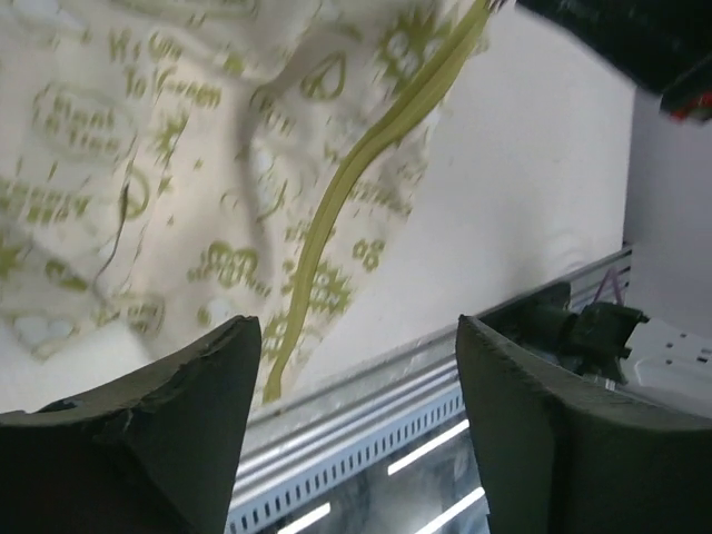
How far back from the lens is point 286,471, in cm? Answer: 41.7 centimeters
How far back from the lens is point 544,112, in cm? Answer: 53.3 centimeters
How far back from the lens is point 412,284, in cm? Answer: 46.1 centimeters
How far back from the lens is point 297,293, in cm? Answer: 33.9 centimeters
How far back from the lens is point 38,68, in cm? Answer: 18.9 centimeters
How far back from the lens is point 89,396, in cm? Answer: 7.9 centimeters
